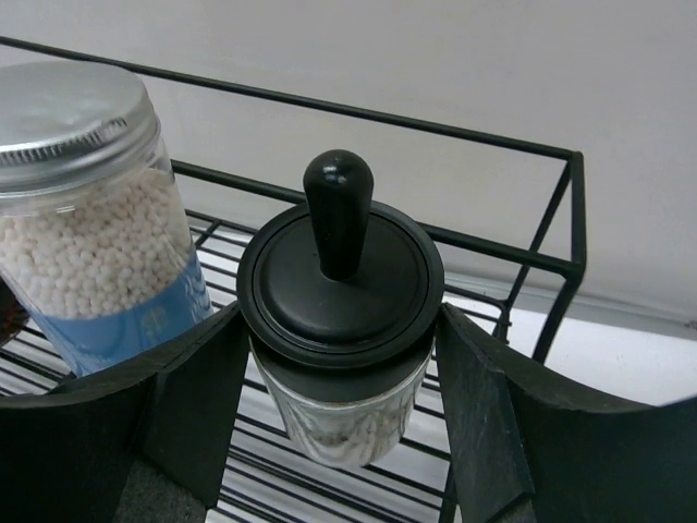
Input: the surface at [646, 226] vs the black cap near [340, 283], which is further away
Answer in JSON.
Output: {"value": "surface at [646, 226]"}
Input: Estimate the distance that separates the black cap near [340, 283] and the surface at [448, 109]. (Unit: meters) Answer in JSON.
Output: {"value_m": 0.276}
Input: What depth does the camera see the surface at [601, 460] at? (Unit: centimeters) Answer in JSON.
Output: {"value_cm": 5.0}
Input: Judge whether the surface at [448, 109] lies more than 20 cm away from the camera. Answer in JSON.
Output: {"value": true}
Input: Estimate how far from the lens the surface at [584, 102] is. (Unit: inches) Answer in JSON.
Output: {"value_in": 12.6}
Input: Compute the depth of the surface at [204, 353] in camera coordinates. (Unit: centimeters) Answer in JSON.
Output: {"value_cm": 10.4}
